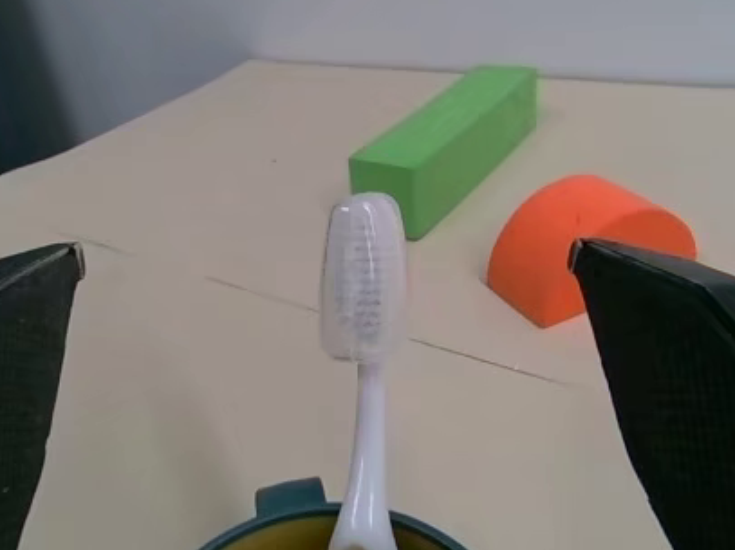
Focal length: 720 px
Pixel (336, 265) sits 17.2 centimeters from the camera.
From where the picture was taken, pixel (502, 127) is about 48.6 centimeters away.
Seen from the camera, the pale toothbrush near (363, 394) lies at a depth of 16.7 centimeters.
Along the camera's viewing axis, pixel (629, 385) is 9.0 centimeters out.
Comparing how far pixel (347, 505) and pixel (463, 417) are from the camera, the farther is pixel (463, 417).
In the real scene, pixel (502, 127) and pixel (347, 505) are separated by 37.5 centimeters, point to point.
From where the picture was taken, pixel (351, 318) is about 16.6 centimeters away.
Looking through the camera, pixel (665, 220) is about 33.0 centimeters away.
